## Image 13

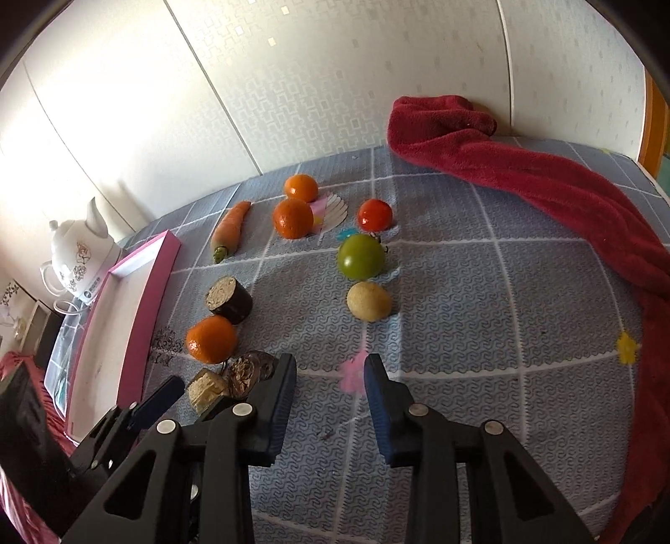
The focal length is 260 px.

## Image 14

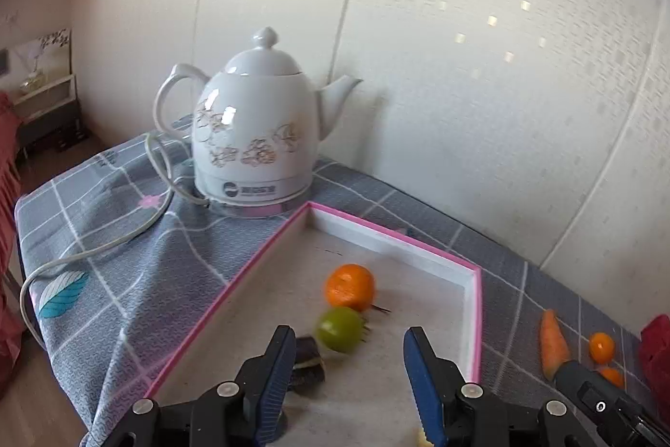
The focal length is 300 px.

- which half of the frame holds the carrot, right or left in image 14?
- right
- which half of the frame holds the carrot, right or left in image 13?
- left
